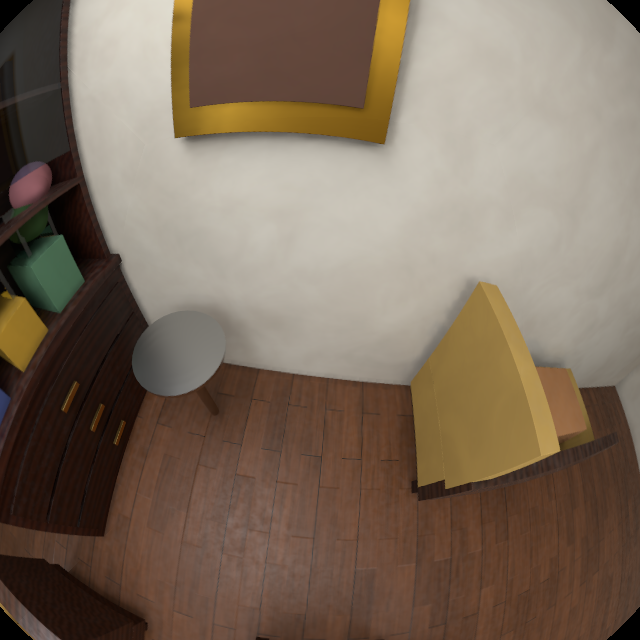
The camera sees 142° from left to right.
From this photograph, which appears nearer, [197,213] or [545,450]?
[545,450]

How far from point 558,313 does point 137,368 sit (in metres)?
2.211

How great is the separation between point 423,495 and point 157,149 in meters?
1.901

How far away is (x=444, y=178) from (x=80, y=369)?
1.742 metres

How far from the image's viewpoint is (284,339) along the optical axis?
1462 mm

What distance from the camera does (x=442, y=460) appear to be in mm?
945

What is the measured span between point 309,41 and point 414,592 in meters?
2.363

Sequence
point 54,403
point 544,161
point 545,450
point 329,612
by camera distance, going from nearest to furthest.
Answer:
1. point 545,450
2. point 544,161
3. point 54,403
4. point 329,612

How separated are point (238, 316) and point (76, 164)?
1.173m

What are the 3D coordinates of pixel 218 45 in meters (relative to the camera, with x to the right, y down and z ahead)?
(-0.282, -0.762, 0.383)

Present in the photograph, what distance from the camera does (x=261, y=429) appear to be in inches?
57.25

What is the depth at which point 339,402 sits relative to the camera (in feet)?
5.348

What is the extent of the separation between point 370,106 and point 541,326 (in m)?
1.520

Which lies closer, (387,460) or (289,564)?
(289,564)

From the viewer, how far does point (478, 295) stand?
2.969 feet

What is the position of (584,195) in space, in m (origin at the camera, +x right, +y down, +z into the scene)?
(1.120, -0.527, 0.586)

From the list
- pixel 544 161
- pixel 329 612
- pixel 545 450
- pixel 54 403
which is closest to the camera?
pixel 545 450

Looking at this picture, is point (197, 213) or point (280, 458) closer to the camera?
point (197, 213)

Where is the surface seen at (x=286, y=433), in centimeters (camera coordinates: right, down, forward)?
(-20.3, 68.6, 145.6)

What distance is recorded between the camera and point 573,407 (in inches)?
35.36

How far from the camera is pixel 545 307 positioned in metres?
1.073

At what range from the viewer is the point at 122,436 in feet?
3.806

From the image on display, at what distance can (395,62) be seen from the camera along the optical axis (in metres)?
0.428
